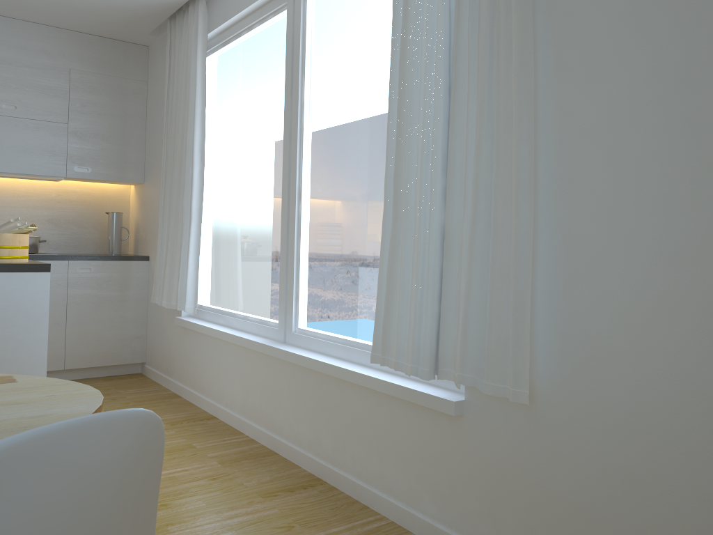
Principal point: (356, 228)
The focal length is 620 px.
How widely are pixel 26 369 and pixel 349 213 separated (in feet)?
5.43

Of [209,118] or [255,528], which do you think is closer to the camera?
[255,528]

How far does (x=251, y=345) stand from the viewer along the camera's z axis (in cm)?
334

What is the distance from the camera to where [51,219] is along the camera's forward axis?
5077 millimetres

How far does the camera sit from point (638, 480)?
1.62 metres

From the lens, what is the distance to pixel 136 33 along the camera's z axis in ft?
15.9

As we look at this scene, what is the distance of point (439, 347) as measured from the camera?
210 cm

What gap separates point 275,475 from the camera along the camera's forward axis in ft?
9.34

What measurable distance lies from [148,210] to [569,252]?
396 cm

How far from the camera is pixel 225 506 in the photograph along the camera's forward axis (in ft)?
8.18

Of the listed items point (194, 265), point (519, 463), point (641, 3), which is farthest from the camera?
point (194, 265)

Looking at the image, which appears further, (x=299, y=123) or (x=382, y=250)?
(x=299, y=123)

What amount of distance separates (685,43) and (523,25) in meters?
0.49

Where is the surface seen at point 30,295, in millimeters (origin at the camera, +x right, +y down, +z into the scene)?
(-1508, 310, 2849)

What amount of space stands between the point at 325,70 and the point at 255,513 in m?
2.05

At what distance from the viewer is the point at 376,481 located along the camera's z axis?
250 centimetres

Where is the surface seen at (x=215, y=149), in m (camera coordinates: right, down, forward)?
(-0.96, -0.54, 4.19)

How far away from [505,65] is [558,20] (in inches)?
7.9

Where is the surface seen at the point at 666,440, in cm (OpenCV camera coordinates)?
(79, 54, 156)

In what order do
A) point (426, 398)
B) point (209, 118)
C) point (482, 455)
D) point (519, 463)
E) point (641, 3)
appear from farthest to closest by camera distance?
point (209, 118) > point (426, 398) > point (482, 455) > point (519, 463) > point (641, 3)

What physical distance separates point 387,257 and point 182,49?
2721 mm

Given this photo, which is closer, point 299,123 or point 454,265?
point 454,265

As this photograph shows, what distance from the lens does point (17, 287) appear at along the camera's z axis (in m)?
2.82
